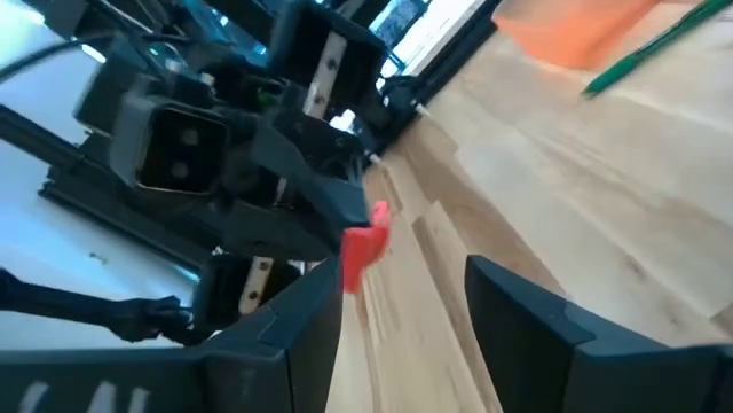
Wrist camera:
How far does the camera sit from pixel column 712, row 205? Round it. Write numbers in words.
Twenty-one centimetres
how far behind pixel column 365, row 138, depth-wise, is pixel column 191, row 335? Round it. Write numbers in words.
Sixteen centimetres
Determine whether pixel column 57, row 278 or pixel column 211, row 60 is closer to the camera.
Pixel column 211, row 60
